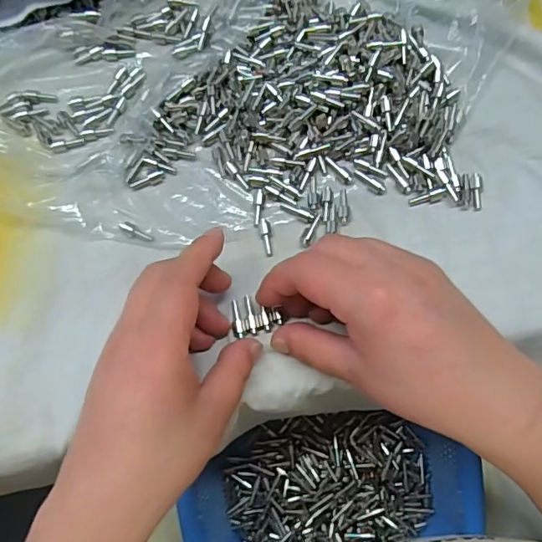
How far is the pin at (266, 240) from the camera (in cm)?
30.5
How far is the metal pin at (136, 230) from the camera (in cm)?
30.9
